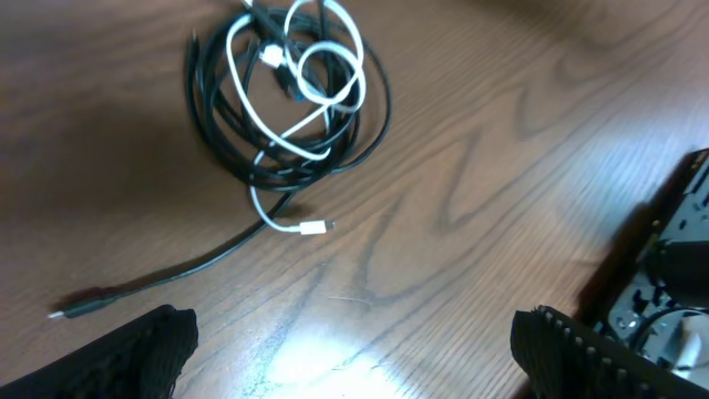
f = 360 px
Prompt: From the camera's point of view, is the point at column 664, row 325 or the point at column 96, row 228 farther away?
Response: the point at column 664, row 325

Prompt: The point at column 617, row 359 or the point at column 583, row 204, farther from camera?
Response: the point at column 583, row 204

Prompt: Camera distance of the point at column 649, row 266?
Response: around 13.9 inches

